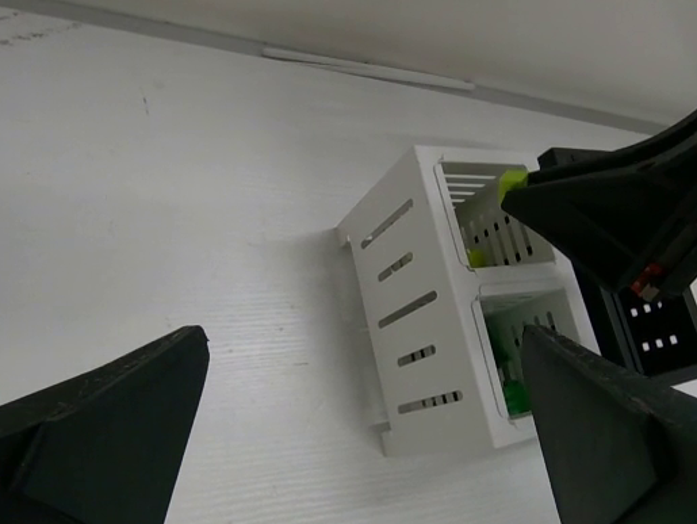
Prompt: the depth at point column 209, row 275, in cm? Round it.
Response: 39 centimetres.

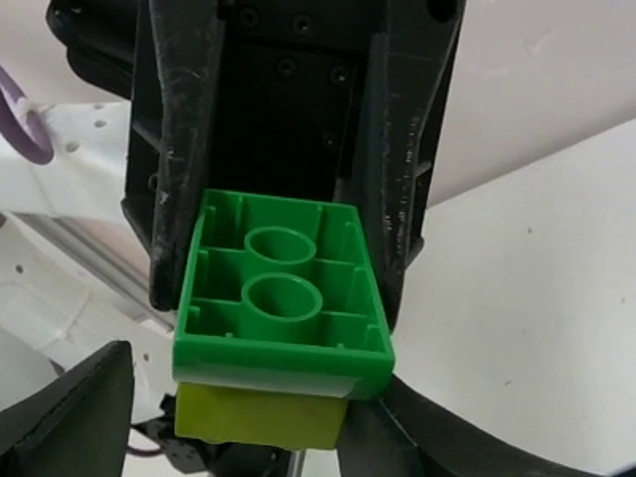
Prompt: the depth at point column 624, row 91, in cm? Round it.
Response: 57 centimetres.

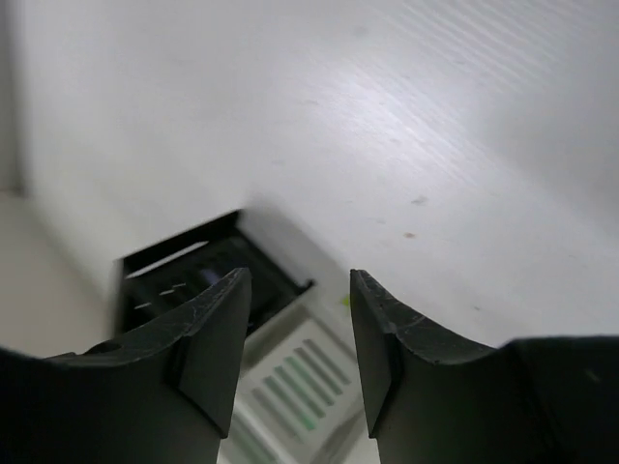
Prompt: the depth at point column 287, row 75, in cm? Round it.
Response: 29 centimetres.

